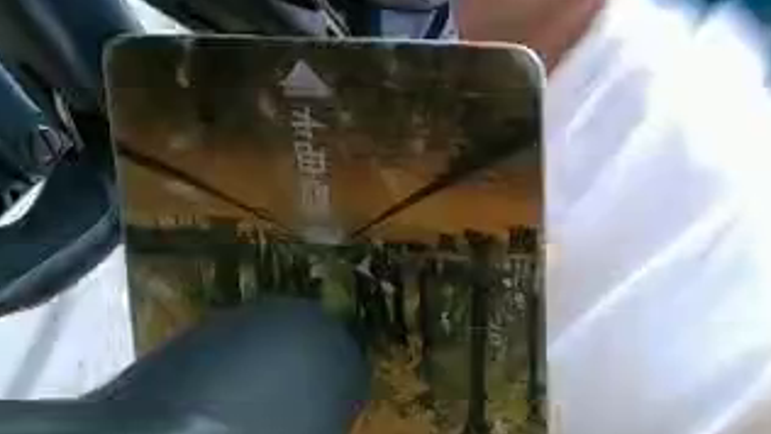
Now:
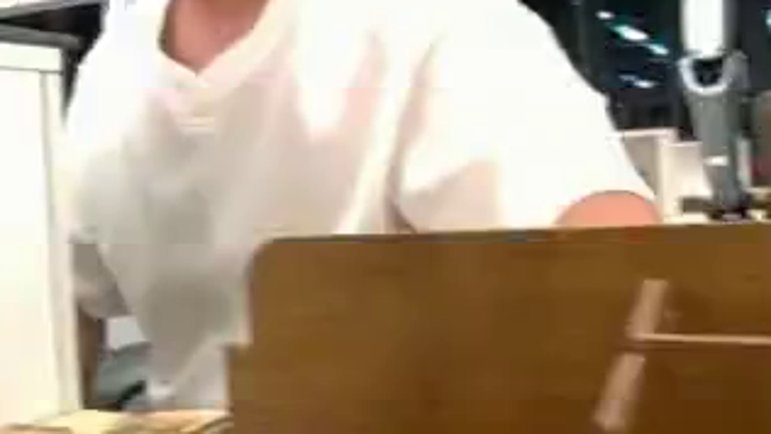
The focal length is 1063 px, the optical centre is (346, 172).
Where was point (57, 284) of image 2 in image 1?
hidden
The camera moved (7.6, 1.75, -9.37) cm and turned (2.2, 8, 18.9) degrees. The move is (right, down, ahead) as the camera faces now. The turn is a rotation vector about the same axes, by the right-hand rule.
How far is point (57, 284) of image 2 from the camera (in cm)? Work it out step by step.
In image 1: hidden, so can't triangulate
Estimated depth ≈ 69.5 cm
